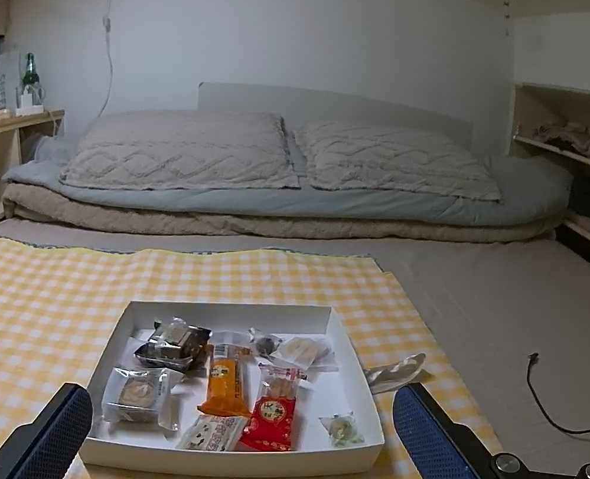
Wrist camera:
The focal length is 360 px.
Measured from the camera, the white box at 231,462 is 28.2 centimeters away.
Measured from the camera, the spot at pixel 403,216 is 101.6 centimeters away.
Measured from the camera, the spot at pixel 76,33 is 110.5 centimeters away.
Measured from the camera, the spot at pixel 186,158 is 99.6 centimeters away.
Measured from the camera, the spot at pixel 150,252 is 72.7 centimeters away.
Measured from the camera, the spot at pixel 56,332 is 46.0 centimeters away.
